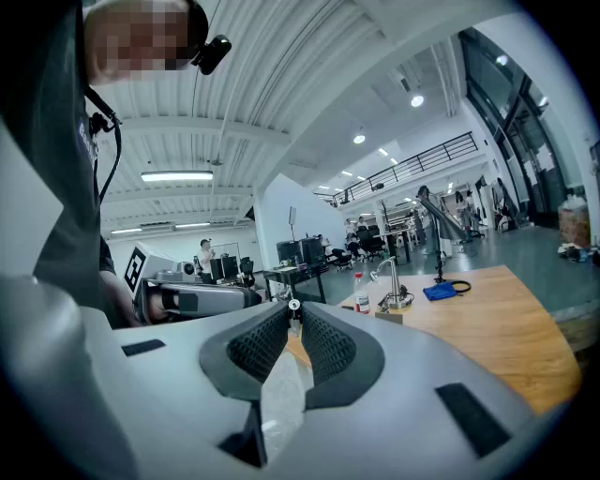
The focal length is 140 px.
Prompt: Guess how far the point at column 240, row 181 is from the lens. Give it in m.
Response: ~3.02 m.

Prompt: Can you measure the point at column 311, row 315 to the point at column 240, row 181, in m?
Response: ~3.51 m.

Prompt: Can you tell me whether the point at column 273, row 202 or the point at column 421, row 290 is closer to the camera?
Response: The point at column 421, row 290.

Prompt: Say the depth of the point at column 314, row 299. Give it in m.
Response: ~1.92 m.

